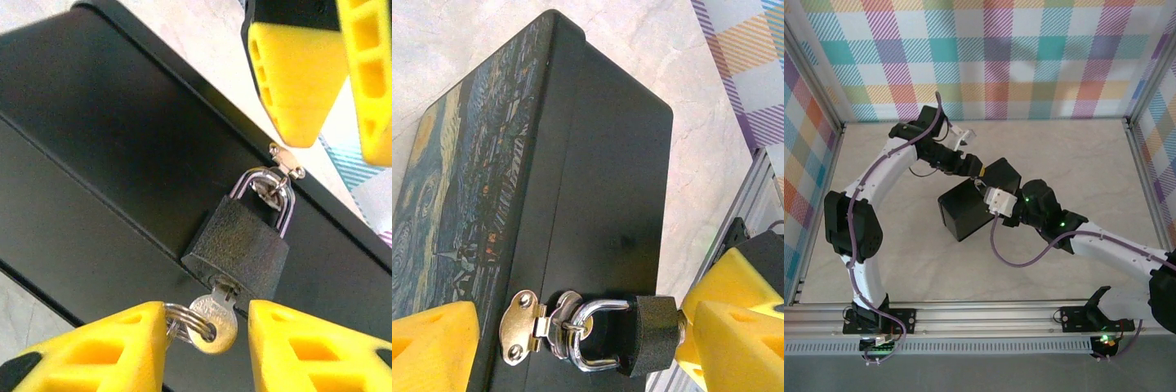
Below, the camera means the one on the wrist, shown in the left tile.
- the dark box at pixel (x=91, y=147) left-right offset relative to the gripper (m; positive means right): -0.040
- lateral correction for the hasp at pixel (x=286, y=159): right
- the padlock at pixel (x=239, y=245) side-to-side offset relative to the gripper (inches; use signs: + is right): 0.5
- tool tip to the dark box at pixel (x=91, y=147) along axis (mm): 41
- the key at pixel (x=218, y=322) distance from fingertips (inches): 0.4
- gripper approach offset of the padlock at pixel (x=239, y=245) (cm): 2.7
